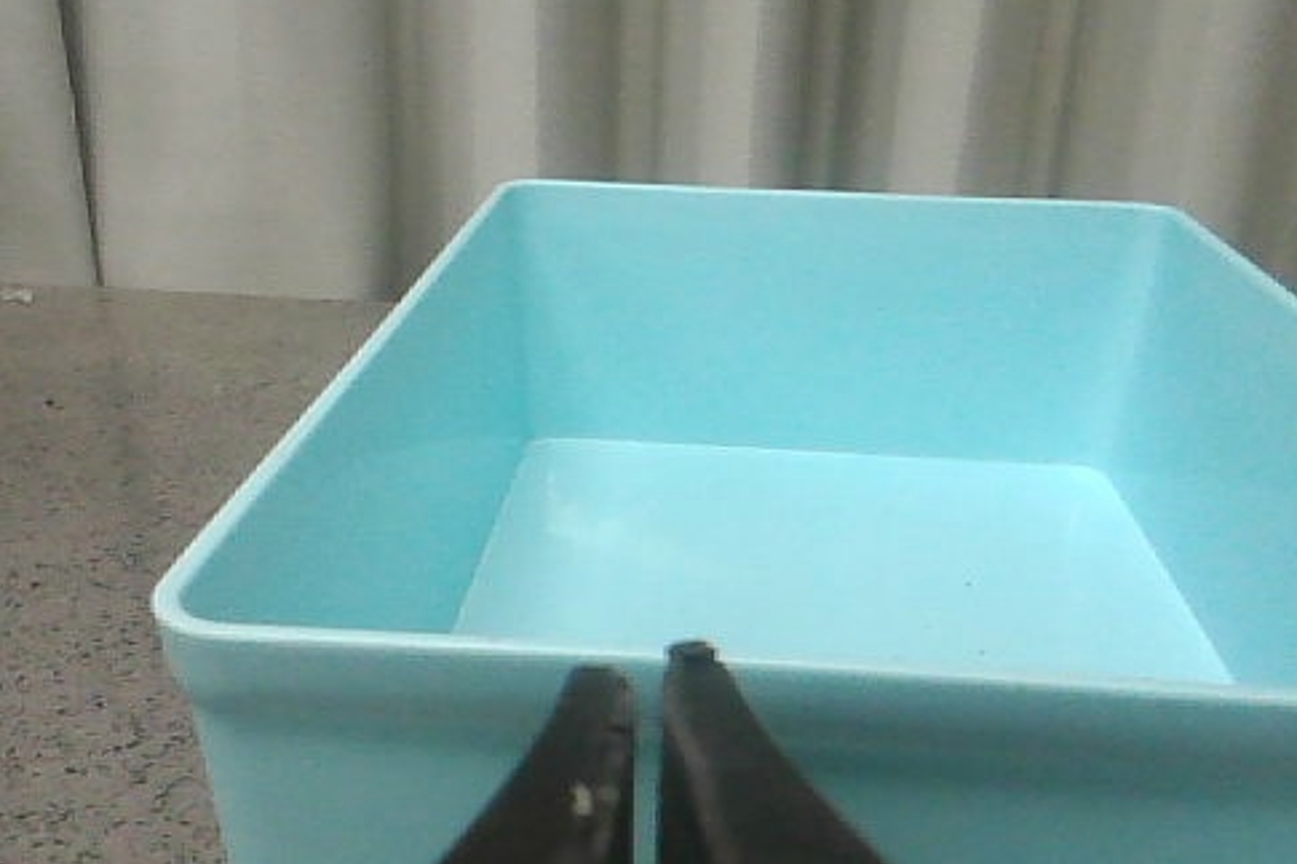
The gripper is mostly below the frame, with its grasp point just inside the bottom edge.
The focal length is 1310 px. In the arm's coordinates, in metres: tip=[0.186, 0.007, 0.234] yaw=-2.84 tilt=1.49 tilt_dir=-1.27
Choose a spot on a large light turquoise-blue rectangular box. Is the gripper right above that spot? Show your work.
Large light turquoise-blue rectangular box: at (1065, 541)
Where the gripper would land: below the picture
Error right in the picture ≈ 0.152 m
Error up in the picture ≈ 0.284 m
Picture right, in the arm's axes = (cos(yaw), sin(yaw)) = (cos(-2.84), sin(-2.84)) = (-0.955, -0.297)
Picture up, in the arm's axes = (-sin(yaw), cos(yaw)) = (0.297, -0.955)
Move = error right × picture right + error up × picture up = 0.152 × (-0.955, -0.297) + 0.284 × (0.297, -0.955) = (-0.061, -0.316) m
New position = tip + move = (0.186, 0.007) + (-0.061, -0.316) = (0.125, -0.309) m
Length of the move = √((-0.061)² + (-0.316)²) = 0.322 m
Lined up (within 0.02 m)? 0.322 ≥ 0.02, so no
